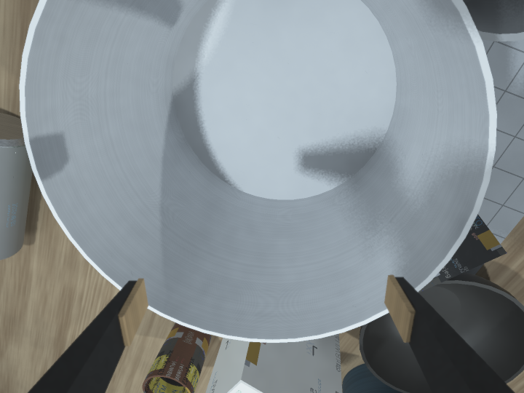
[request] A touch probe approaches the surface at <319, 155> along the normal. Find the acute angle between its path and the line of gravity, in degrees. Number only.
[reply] 0
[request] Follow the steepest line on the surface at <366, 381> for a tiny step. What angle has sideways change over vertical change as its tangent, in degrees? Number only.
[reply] 0
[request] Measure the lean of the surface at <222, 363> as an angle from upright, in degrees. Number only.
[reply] 0
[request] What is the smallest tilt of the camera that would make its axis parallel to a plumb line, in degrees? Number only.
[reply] 27
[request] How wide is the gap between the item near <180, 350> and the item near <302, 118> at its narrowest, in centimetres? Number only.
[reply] 16.0
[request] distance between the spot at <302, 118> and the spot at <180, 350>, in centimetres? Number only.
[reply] 24.8
